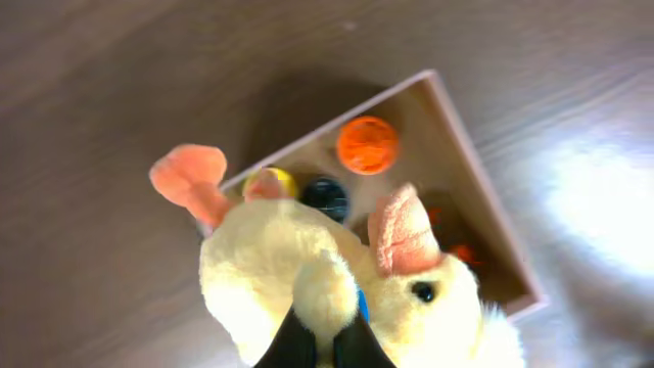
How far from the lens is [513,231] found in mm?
332

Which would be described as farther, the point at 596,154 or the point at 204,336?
the point at 204,336

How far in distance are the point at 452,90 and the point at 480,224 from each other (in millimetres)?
134

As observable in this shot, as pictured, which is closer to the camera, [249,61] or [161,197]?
[249,61]

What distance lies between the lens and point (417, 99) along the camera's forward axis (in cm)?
31.3

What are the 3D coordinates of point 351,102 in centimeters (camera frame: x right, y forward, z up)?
(2.1, 31.5, 7.8)

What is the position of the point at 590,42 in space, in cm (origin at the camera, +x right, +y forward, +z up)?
(24.0, 30.1, 13.1)

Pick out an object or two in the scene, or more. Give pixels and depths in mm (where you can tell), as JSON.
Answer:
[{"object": "orange ball", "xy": [369, 145], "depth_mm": 297}, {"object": "yellow plush duck", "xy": [265, 267]}, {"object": "container", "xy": [480, 194], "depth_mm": 325}]

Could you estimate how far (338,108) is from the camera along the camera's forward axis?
316mm

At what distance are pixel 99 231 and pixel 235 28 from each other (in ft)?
0.81

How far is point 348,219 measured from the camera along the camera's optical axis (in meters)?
0.33

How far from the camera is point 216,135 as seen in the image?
323 mm

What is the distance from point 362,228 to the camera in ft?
1.09

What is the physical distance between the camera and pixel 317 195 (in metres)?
0.31

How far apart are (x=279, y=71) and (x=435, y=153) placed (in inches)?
6.65

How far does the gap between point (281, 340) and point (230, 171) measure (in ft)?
0.93

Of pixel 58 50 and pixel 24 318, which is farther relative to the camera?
pixel 24 318

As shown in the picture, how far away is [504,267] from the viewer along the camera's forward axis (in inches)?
13.09
